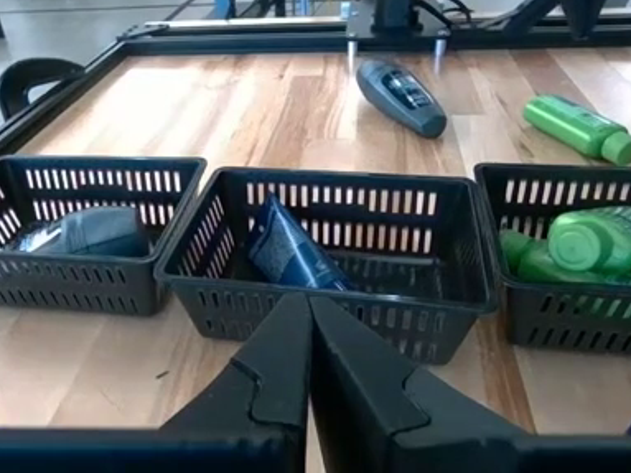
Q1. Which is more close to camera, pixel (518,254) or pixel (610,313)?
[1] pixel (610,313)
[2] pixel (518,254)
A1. [1]

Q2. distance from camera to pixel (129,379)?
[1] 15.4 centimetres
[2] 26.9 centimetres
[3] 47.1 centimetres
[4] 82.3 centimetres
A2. [2]

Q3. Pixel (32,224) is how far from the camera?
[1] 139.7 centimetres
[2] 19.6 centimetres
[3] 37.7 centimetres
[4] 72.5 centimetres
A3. [3]

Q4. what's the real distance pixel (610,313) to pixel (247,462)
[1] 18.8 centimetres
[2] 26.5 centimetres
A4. [2]

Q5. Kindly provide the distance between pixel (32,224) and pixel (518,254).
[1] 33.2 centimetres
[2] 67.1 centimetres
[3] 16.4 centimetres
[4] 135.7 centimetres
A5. [1]

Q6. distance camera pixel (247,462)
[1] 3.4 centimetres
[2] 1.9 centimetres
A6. [1]

